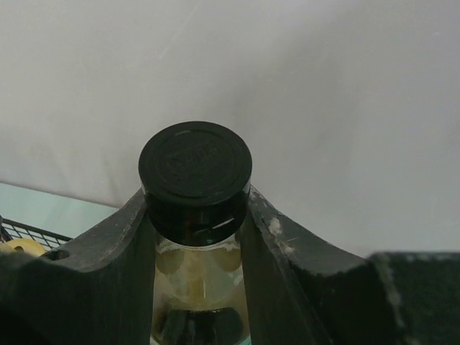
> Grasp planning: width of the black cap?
3 cm.
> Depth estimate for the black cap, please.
10 cm.
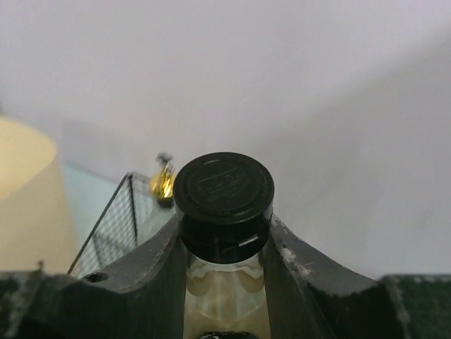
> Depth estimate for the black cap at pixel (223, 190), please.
10 cm.
